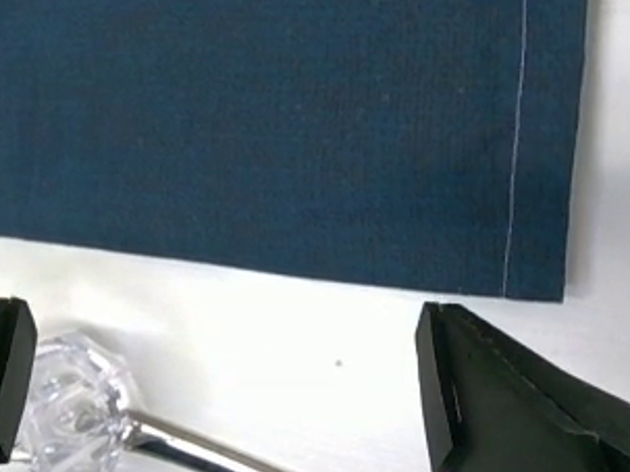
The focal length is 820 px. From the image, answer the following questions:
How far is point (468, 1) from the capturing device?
0.243 metres

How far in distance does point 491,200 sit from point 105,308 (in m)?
0.168

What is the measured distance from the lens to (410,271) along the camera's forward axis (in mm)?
274

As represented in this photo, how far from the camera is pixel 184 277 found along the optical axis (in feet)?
1.036

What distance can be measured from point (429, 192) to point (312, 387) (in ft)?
0.297

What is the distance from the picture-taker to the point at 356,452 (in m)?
0.307

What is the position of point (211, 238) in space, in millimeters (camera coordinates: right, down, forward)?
(-39, 1, 302)

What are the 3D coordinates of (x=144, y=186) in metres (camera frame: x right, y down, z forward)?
(-0.065, -0.019, 0.307)

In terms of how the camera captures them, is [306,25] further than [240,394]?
No

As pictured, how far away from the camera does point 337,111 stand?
0.268 meters

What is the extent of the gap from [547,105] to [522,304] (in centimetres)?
6.4

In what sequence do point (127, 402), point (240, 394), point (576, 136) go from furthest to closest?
point (127, 402)
point (240, 394)
point (576, 136)

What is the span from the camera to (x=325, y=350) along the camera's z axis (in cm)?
30.0

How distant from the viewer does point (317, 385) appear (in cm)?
30.5

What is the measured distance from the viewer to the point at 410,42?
9.95 inches

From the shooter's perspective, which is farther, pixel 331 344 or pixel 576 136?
pixel 331 344

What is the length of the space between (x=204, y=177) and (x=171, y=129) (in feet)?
0.070

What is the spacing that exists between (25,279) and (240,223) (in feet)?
0.381

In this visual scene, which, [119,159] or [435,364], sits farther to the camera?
[119,159]

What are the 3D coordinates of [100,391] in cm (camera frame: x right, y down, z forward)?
(-9.1, 6.6, 34.1)

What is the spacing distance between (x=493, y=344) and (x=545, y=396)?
0.021 meters

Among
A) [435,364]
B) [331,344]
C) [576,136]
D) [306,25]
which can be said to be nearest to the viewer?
[435,364]

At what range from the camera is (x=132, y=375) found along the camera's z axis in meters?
0.340
